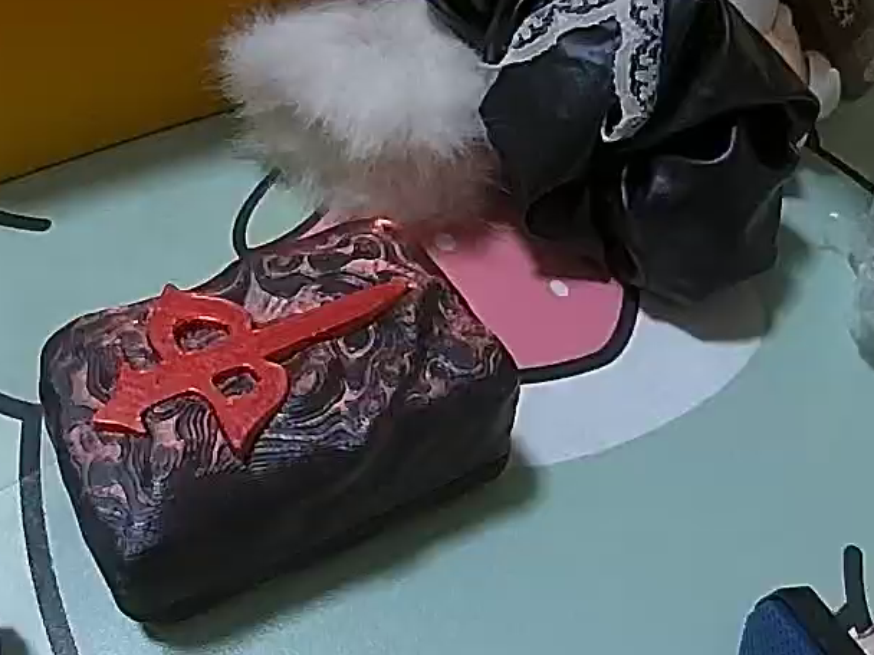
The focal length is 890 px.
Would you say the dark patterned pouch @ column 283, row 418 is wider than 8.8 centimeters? no
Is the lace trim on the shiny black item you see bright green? No, it's white.
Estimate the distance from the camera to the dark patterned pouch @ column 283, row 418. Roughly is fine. 11 centimeters
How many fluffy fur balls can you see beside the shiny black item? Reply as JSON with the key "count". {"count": 1}
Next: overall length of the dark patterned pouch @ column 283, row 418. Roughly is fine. 6 centimeters
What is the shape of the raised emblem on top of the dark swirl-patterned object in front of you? A sword or dagger
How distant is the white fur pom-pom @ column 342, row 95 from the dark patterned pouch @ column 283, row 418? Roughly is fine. 7 centimeters
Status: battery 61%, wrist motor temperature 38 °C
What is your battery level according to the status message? 61%
